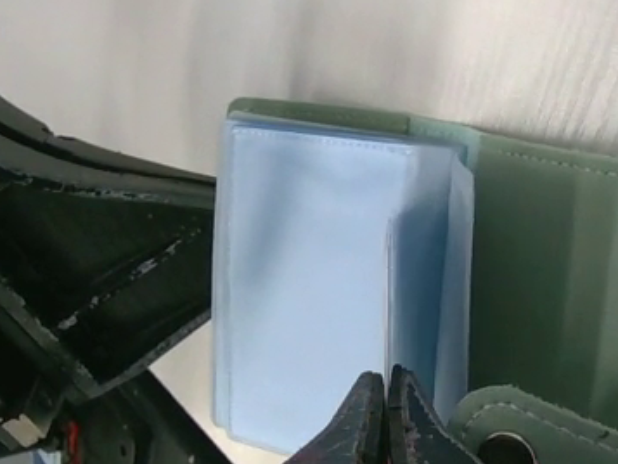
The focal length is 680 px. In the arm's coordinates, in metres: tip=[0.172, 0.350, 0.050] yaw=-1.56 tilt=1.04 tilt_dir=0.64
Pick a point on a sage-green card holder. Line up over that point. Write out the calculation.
Sage-green card holder: pixel (577, 236)
Going straight down, the gripper lands at: (490, 362)
Offset right in the image ~ 0.024 m
Offset up in the image ~ 0.033 m
Image right, in the arm's axes = (cos(yaw), sin(yaw)) = (cos(-1.56), sin(-1.56)) = (0.011, -1.000)
Image up, in the arm's axes = (-sin(yaw), cos(yaw)) = (1.000, 0.011)
Move = offset right * image right + offset up * image up = 0.024 * (0.011, -1.000) + 0.033 * (1.000, 0.011) = (0.033, -0.024) m
Target = tip + move = (0.172, 0.350) + (0.033, -0.024) = (0.205, 0.326) m
Length of the move = sqrt(0.033**2 + (-0.024)**2) = 0.041 m
Already lined up (within 0.02 m)? 0.041 >= 0.02, so no
